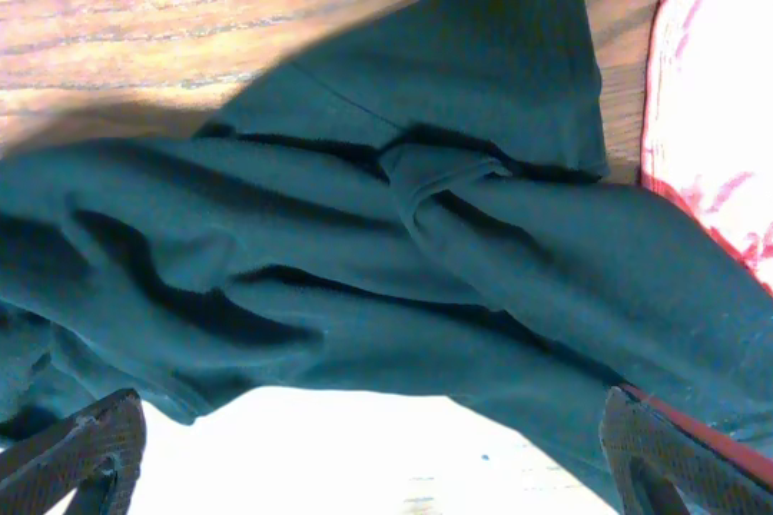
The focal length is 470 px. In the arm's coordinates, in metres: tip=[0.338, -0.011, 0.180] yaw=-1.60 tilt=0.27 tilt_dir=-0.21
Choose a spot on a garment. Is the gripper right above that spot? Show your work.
Garment: pixel (745, 129)
Spot straight below the gripper: (356, 269)
Gap right in the image ≈ 0.225 m
Gap up in the image ≈ 0.079 m
Image right, in the arm's axes = (cos(yaw), sin(yaw)) = (cos(-1.60), sin(-1.60)) = (-0.029, -1.000)
Image up, in the arm's axes = (-sin(yaw), cos(yaw)) = (1.000, -0.029)
Move = gap right × image right + gap up × image up = 0.225 × (-0.029, -1.000) + 0.079 × (1.000, -0.029) = (0.072, -0.227) m
Goal = tip + move = (0.338, -0.011) + (0.072, -0.227) = (0.410, -0.238) m
Distance to move = √(0.072² + (-0.227)²) = 0.238 m
Lined up (within 0.02 m)? 0.238 ≥ 0.02, so no
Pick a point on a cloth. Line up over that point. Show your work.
Cloth: pixel (377, 344)
Spot straight below the gripper: (356, 269)
Gap right in the image ≈ 0.012 m
Gap up in the image ≈ -0.048 m
Image right, in the arm's axes = (cos(yaw), sin(yaw)) = (cos(-1.60), sin(-1.60)) = (-0.029, -1.000)
Image up, in the arm's axes = (-sin(yaw), cos(yaw)) = (1.000, -0.029)
Move = gap right × image right + gap up × image up = 0.012 × (-0.029, -1.000) + (-0.048) × (1.000, -0.029) = (-0.048, -0.011) m
Goal = tip + move = (0.338, -0.011) + (-0.048, -0.011) = (0.290, -0.022) m
Distance to move = √((-0.048)² + (-0.011)²) = 0.049 m
Lined up to begin with (within 0.02 m)? 0.049 ≥ 0.02, so no
